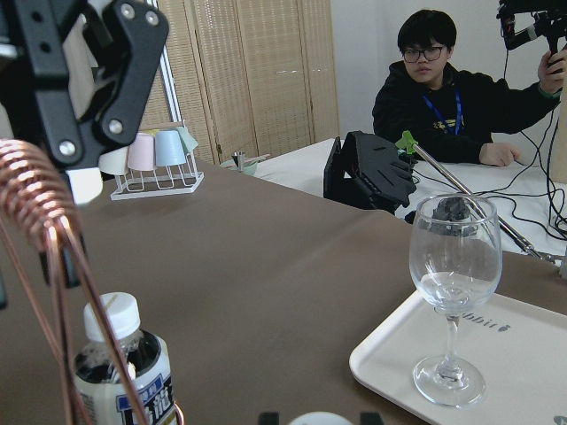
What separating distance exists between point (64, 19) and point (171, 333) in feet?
1.590

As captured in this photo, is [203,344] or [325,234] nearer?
[203,344]

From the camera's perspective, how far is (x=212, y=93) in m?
1.871

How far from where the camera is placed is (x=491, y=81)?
1563mm

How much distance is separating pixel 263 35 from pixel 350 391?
80.39 inches

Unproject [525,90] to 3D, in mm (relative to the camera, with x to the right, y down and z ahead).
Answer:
(821, -410, 1391)

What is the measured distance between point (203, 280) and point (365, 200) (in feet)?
1.326

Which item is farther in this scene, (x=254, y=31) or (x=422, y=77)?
(x=254, y=31)

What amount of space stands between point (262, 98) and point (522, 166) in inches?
54.44

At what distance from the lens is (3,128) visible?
0.143 meters

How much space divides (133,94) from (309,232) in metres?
0.648

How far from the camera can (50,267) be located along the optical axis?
111 mm

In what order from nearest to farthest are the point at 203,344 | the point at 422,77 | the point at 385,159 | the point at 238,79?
the point at 203,344 → the point at 385,159 → the point at 422,77 → the point at 238,79

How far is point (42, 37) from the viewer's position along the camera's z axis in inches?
4.87

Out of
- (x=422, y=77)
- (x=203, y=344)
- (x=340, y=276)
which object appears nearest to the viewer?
(x=203, y=344)

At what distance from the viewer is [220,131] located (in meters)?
1.942

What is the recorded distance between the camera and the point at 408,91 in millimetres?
1585

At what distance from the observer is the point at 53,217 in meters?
0.111

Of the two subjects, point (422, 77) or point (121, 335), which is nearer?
point (121, 335)

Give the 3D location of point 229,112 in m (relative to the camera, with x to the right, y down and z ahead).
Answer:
(-0.273, -0.483, 2.013)

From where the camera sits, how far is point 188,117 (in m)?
1.821

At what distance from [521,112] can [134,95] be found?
1586 millimetres

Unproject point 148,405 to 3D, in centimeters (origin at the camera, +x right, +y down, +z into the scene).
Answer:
(-8.5, 12.2, 25.5)
